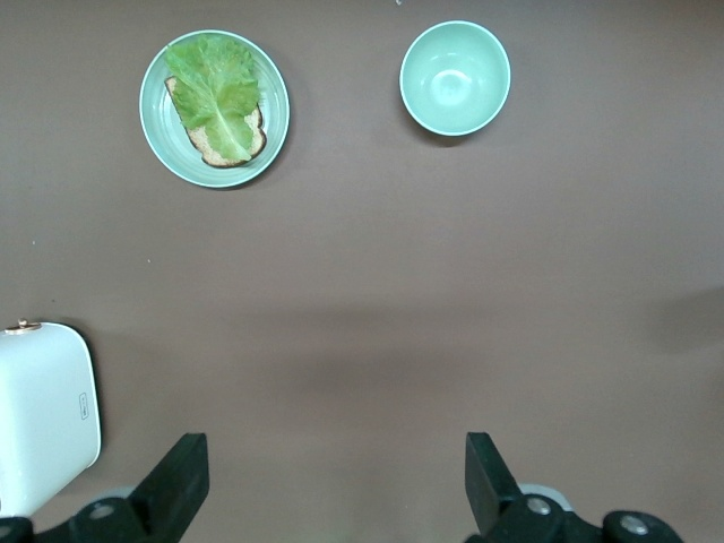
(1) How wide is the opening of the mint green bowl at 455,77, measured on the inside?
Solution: Approximately 12.7 centimeters.
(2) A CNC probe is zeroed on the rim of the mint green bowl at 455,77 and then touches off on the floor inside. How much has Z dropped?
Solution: Approximately 3.7 centimeters.
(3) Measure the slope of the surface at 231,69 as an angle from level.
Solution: Approximately 19°.
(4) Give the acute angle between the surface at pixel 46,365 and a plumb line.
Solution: Approximately 4°.
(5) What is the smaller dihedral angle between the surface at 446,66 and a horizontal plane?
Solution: Approximately 13°.
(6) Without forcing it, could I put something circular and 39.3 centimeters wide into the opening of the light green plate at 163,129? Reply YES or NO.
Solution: NO.
